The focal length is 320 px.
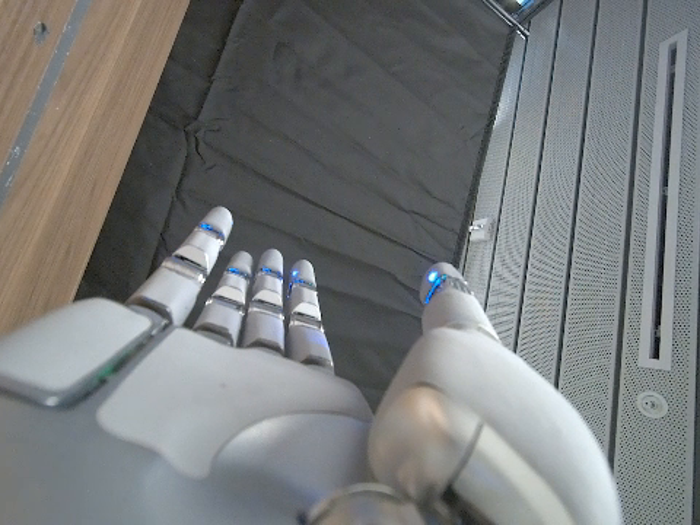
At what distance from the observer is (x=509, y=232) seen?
71.70 inches

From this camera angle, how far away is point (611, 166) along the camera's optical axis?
1475 millimetres

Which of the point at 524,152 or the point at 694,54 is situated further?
the point at 524,152

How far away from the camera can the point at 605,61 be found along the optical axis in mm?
1654

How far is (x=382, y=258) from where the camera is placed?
2.891 ft

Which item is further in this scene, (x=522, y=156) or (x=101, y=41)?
(x=522, y=156)

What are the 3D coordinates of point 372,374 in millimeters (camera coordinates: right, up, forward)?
(57, -274, 858)

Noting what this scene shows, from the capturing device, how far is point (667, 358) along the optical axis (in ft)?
3.711

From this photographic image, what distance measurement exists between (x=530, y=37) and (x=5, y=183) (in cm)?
265.2

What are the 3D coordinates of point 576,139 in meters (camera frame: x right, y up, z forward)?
(1.079, 0.544, 1.654)

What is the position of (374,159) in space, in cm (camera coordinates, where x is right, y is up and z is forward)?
(6.0, 25.3, 87.5)

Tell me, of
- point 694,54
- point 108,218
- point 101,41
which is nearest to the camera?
point 101,41

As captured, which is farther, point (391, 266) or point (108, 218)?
point (391, 266)

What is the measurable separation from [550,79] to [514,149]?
0.369 metres

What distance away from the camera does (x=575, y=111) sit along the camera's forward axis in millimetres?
1707

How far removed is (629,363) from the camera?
47.57 inches

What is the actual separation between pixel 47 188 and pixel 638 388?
1.608m

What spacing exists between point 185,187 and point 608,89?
6.198ft

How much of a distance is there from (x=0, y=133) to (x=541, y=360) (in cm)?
173.1

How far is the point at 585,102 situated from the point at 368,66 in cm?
137.8

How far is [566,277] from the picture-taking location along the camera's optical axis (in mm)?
1494

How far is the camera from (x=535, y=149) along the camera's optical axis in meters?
1.843

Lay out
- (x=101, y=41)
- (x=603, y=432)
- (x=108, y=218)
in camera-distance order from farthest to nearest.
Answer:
(x=603, y=432), (x=108, y=218), (x=101, y=41)
